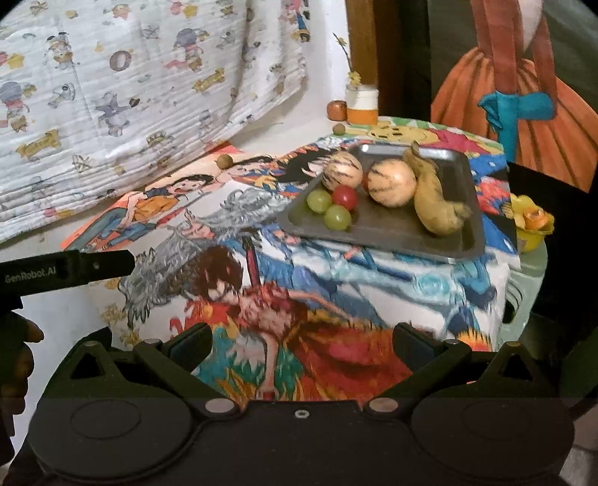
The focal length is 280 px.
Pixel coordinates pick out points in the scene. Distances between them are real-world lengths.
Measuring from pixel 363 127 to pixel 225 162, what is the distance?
35.6cm

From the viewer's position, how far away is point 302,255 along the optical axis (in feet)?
0.826

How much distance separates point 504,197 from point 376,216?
0.197 meters

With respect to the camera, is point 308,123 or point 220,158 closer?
point 220,158

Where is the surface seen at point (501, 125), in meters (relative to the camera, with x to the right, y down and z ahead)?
(0.602, -0.400, 0.619)

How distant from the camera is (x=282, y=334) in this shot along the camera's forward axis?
185 millimetres

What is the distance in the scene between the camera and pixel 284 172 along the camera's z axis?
414mm

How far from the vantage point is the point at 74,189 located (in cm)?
30.9

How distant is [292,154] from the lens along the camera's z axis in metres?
0.476

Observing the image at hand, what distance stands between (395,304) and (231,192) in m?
0.265

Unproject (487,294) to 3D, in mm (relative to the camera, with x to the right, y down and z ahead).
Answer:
(146, 29, 185)

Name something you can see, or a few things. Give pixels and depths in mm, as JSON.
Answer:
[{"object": "metal tray", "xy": [389, 228], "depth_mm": 270}, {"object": "cherry tomato", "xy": [345, 197], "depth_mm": 291}, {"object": "banana", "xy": [434, 202], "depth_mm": 241}]

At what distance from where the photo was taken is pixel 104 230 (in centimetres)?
33.0

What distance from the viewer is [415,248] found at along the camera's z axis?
22.9cm

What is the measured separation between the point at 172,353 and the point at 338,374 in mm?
106

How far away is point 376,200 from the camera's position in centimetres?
29.9

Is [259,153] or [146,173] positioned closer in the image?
[146,173]

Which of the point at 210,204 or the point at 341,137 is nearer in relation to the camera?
the point at 210,204
